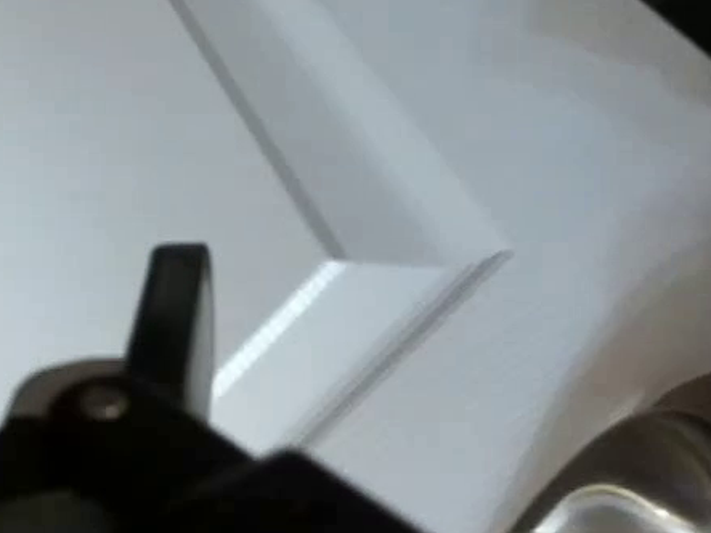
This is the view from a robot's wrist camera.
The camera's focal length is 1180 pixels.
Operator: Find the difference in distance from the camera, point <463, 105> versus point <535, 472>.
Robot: Roughly 5.8 cm
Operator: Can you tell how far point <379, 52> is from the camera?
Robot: Roughly 36.3 cm
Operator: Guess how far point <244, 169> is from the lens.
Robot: Roughly 37.5 cm
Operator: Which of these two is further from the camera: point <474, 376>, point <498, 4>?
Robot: Point <498, 4>
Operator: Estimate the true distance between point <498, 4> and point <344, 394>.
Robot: Roughly 12.2 cm
